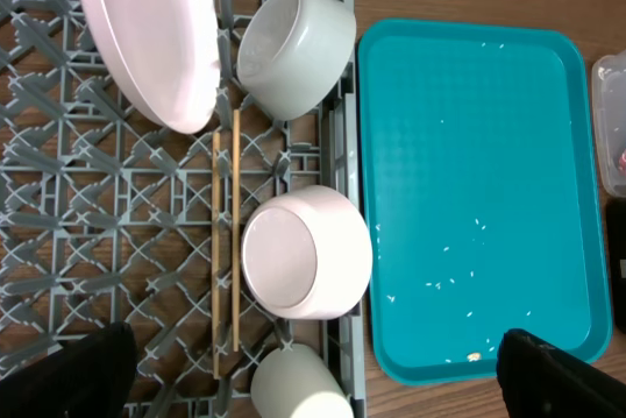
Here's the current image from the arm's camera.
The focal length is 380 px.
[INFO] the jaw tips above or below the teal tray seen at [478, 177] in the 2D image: below
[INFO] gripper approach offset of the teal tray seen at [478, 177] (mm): 352
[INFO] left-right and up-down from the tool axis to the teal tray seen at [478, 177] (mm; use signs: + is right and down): [+192, +92]
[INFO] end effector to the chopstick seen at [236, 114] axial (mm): 321
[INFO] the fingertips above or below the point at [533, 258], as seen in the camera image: below
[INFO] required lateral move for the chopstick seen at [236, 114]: left
